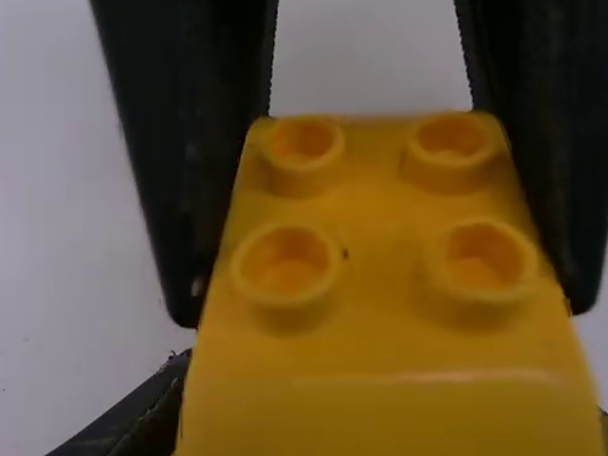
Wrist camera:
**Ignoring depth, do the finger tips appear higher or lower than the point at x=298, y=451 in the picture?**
higher

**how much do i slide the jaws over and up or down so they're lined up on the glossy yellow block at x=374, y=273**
right 0.2cm; up 4.5cm

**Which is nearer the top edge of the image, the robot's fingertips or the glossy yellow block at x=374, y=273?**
the glossy yellow block at x=374, y=273

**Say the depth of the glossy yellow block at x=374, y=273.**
4.9cm

